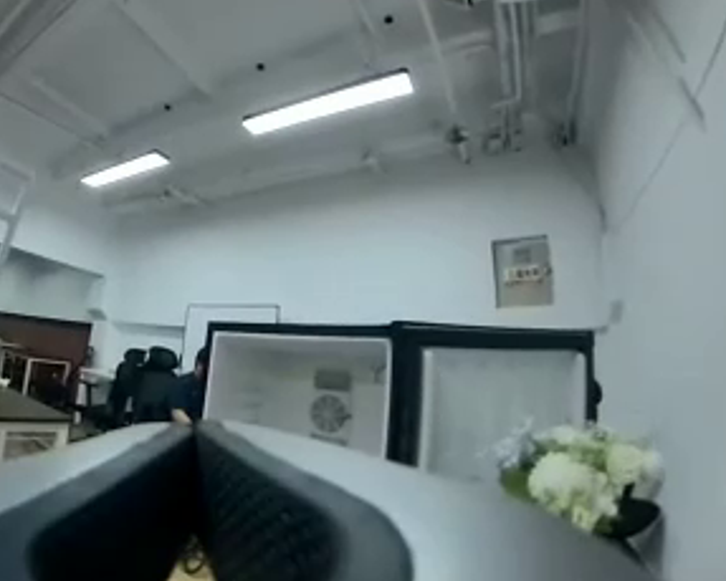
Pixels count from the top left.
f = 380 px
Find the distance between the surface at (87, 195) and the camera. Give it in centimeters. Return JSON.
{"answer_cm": 418.0}
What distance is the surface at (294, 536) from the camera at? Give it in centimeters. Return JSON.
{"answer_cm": 7.3}
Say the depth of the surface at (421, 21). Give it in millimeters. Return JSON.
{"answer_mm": 2494}
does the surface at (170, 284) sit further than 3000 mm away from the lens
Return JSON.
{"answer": true}
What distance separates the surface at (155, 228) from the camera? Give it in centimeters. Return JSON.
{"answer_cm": 453.7}
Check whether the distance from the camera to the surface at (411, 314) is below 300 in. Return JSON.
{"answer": true}
